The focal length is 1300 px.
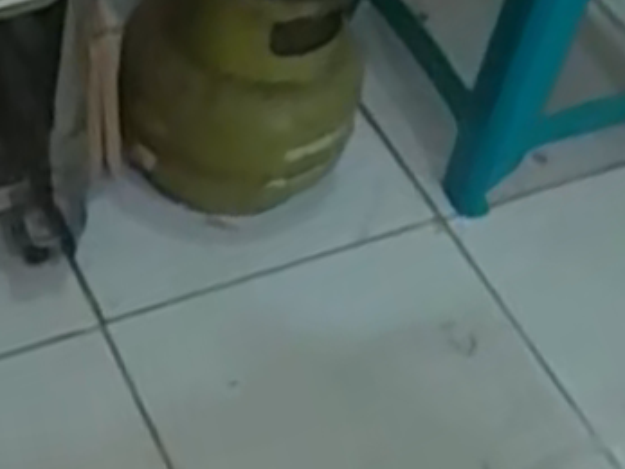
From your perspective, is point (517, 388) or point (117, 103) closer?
point (117, 103)

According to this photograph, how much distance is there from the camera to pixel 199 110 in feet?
4.123

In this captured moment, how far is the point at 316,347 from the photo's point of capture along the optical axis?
1.378 meters

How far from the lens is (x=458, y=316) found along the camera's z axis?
54.19 inches

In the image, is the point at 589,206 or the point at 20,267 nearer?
the point at 20,267

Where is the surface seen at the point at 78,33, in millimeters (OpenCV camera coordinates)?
(-190, -163, 1041)

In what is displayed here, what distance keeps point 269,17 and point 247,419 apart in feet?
1.489

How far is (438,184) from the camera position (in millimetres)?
1333

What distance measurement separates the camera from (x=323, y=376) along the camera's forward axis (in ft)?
4.549

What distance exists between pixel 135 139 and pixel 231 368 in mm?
266

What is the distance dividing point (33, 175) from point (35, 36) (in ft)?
0.455

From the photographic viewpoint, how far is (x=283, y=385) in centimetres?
138.5

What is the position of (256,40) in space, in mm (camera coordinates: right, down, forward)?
(-51, -178, 1192)

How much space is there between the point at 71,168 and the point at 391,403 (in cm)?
44.3

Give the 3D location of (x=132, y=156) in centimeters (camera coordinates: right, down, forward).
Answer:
(-18.2, -7.9, 130.9)

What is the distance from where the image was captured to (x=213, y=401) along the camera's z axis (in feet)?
4.554

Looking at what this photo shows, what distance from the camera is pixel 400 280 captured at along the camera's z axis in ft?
4.471

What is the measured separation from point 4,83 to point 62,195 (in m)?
0.144

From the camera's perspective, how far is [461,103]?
1309 millimetres

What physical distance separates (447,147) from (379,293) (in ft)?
0.561
